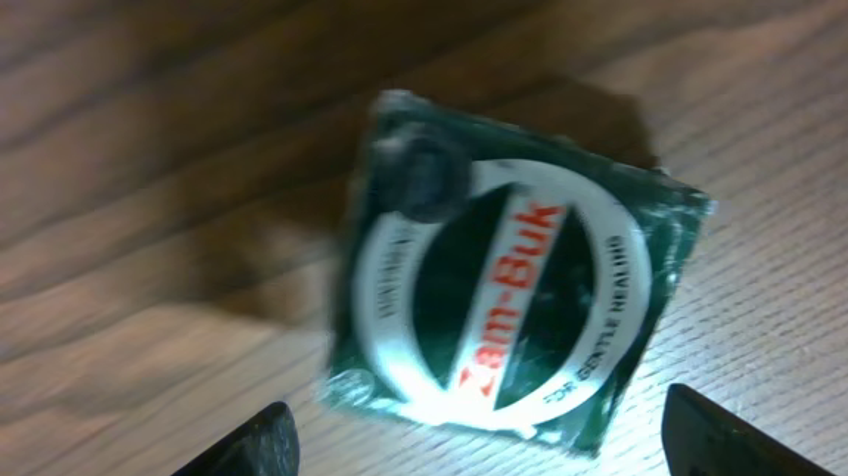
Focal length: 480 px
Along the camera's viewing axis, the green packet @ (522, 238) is 85 mm out.
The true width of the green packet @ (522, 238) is 59 mm.
